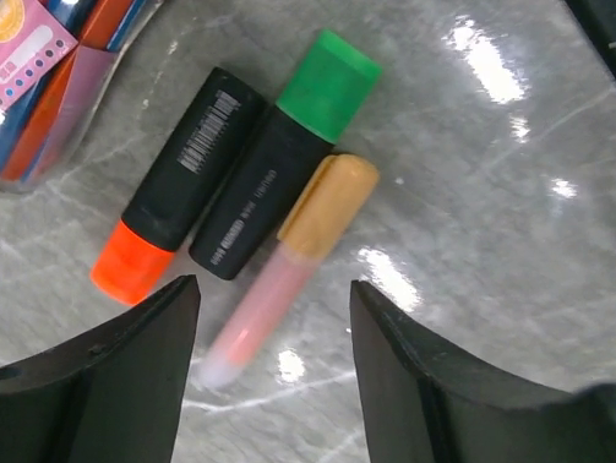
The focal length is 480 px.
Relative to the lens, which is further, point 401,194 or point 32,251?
point 32,251

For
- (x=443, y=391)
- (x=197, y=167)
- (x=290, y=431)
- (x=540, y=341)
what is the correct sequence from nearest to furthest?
(x=443, y=391), (x=197, y=167), (x=540, y=341), (x=290, y=431)

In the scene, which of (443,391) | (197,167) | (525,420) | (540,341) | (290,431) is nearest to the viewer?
(525,420)

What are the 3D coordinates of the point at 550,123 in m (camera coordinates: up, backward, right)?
(0.041, -0.182, 0.091)

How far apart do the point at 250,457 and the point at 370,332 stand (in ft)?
0.542

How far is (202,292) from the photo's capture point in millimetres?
217

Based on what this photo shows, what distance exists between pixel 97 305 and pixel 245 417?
0.090 m

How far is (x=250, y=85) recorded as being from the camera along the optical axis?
18.7 cm

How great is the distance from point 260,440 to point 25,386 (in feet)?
0.639

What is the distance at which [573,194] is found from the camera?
19.0 centimetres

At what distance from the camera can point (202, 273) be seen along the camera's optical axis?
0.214m

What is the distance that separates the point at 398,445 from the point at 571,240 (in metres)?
0.148

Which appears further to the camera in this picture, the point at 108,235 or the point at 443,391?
the point at 108,235

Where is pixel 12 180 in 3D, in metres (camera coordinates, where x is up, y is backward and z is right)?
(0.018, -0.169, -0.107)

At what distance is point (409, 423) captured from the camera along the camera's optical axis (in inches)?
3.00

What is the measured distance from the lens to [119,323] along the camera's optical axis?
0.335 feet

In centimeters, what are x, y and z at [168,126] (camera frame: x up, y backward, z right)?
(4.3, -19.5, -5.7)

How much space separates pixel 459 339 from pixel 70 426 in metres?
0.180

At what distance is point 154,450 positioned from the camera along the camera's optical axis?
0.105 m

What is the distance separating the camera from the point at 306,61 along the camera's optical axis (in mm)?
171

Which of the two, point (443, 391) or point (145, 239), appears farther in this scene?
point (145, 239)

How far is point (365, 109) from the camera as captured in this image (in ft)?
0.612

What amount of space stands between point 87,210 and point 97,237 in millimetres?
13
